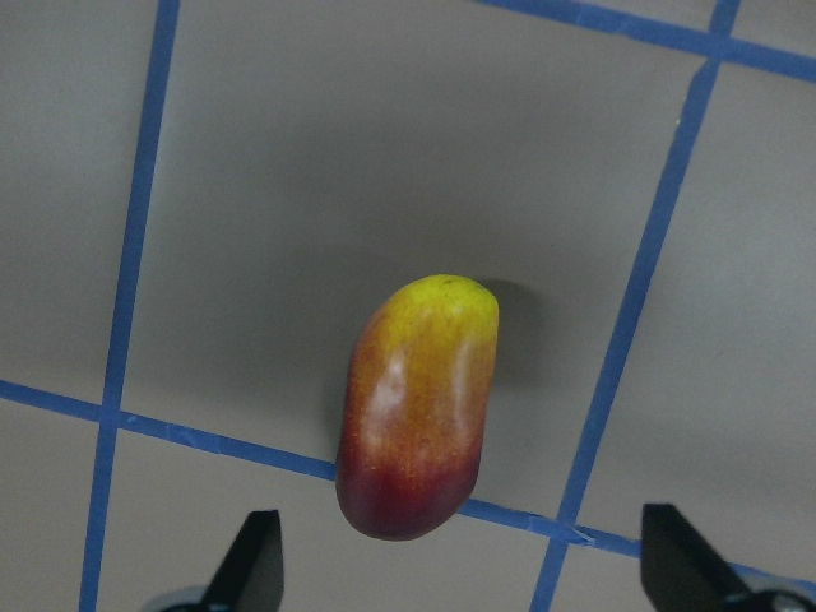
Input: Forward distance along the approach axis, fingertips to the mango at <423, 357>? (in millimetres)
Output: 72 mm.
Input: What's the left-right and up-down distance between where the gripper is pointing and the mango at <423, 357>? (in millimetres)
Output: Left: 8 mm; up: 31 mm.
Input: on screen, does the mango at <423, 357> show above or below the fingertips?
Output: Above.
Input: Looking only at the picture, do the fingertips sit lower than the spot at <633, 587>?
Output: No.
